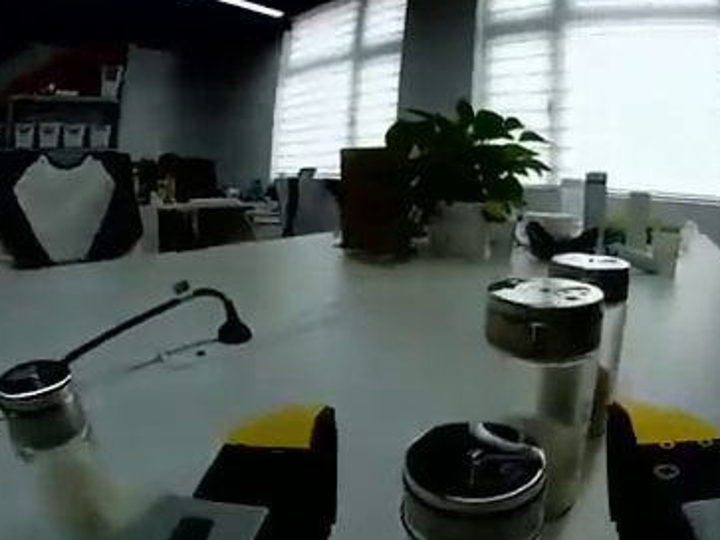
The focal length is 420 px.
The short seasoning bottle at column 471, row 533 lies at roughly 94 mm from the camera.
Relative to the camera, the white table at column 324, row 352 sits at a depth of 419 mm.
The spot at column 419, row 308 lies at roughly 568 mm from the camera.
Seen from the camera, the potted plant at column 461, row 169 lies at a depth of 894 mm.
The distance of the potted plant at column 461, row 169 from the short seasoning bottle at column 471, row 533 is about 874 mm.
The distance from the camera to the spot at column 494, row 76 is 2392 mm.
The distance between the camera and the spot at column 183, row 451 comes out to 245 mm.
